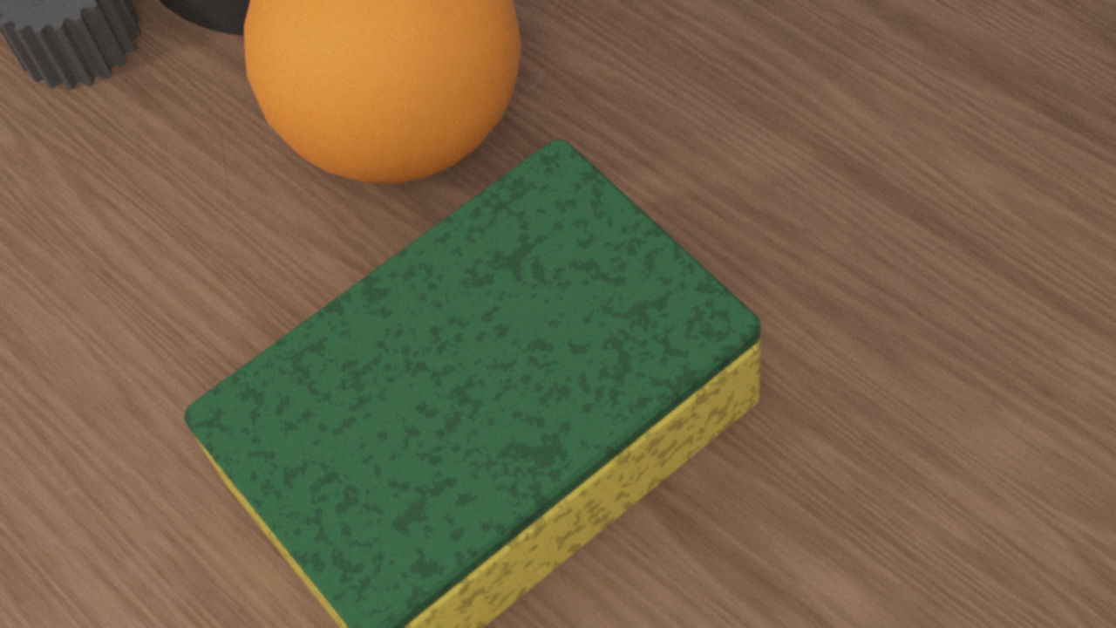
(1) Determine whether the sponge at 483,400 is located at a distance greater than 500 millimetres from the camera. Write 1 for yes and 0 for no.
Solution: 0
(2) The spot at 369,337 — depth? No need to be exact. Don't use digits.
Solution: Three hundred fifty-one millimetres
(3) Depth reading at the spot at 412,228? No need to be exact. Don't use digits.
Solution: Four hundred seven millimetres
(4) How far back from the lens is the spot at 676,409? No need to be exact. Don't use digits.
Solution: Three hundred forty-three millimetres
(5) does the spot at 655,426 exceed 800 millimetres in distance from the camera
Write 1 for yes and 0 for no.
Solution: 0
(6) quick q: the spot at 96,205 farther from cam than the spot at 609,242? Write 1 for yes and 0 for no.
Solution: 1
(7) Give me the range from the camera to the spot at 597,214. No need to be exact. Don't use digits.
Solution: Three hundred sixty-one millimetres
